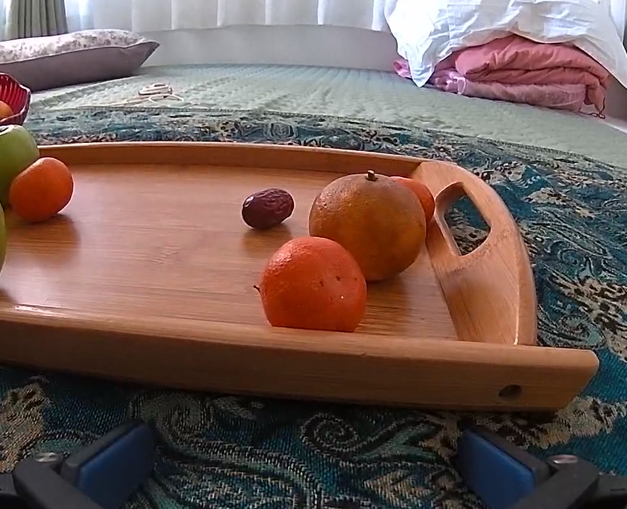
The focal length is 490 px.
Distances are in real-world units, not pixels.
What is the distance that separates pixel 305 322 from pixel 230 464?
0.173 ft

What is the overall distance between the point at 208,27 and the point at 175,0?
164 millimetres

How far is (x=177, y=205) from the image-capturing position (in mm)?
296

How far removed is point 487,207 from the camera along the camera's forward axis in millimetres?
243

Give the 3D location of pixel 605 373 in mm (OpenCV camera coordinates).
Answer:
(123, 47, 176)

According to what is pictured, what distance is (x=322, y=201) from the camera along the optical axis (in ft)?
0.71

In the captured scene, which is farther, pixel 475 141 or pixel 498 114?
pixel 498 114

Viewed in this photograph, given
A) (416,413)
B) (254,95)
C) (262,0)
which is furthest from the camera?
(262,0)

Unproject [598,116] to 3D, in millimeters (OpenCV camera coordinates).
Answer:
(863, -445, 1282)

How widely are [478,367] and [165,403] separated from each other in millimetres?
104

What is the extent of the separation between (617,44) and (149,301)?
5.163 feet

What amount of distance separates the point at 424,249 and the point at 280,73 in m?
1.22

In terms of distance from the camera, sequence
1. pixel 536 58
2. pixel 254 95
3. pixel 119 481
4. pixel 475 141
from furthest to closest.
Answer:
pixel 536 58 → pixel 254 95 → pixel 475 141 → pixel 119 481

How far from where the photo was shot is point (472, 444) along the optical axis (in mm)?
121

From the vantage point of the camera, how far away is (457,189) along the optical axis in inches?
11.62

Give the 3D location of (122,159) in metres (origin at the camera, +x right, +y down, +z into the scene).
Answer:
(-0.155, -0.081, 0.378)

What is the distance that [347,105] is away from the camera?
83.4 centimetres

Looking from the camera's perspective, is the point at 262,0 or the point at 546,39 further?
the point at 262,0

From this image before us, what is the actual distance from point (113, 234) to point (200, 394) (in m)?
0.13

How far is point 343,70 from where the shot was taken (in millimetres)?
1573

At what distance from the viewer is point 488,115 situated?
90.8 centimetres

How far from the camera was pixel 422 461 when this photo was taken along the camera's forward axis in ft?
0.45

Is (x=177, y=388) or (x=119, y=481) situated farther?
(x=177, y=388)
